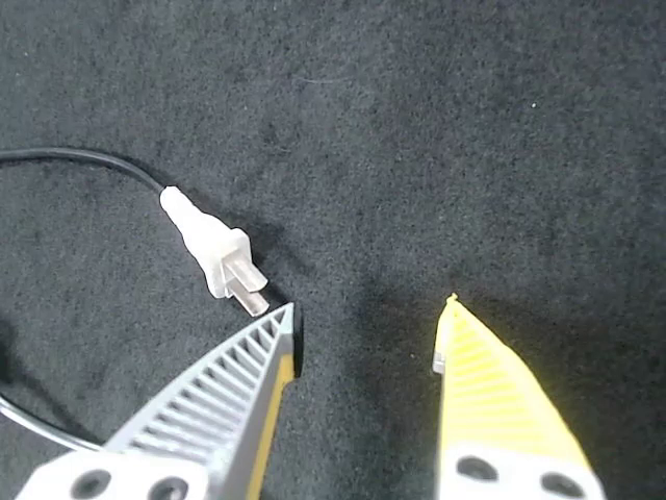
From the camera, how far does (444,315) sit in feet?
0.40

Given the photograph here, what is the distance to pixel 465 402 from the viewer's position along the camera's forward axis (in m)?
0.09

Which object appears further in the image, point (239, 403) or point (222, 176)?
point (222, 176)

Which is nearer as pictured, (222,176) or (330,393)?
(330,393)

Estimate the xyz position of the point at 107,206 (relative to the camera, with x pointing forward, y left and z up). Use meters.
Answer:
(0.176, 0.079, 0.014)

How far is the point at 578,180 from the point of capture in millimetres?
125

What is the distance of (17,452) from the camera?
17.8 centimetres

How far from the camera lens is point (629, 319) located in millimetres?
118

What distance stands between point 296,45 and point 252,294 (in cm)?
8.2

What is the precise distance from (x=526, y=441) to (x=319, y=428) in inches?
2.92

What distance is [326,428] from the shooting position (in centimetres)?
14.0

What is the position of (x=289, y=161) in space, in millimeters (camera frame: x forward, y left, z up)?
(153, 10, 27)

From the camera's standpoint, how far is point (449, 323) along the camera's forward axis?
11.6 centimetres

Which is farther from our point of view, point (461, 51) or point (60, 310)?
point (60, 310)

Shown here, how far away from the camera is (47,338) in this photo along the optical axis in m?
0.18

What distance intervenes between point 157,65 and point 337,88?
0.07 meters
